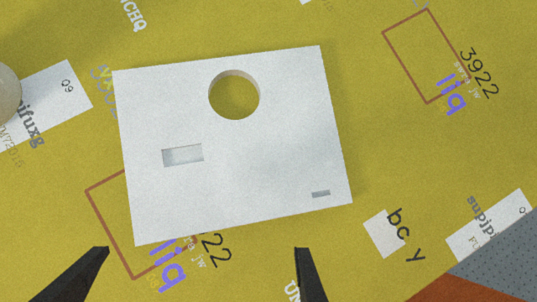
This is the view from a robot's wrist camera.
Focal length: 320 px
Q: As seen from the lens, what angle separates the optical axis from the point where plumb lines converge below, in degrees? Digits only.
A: 10
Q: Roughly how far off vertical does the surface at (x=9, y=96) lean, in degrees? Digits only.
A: 0
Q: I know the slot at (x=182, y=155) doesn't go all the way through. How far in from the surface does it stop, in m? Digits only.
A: 0.005
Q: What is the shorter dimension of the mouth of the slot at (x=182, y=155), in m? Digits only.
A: 0.013
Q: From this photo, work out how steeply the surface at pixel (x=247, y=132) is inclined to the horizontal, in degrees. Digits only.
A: 0
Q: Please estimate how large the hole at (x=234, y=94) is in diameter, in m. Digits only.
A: 0.039
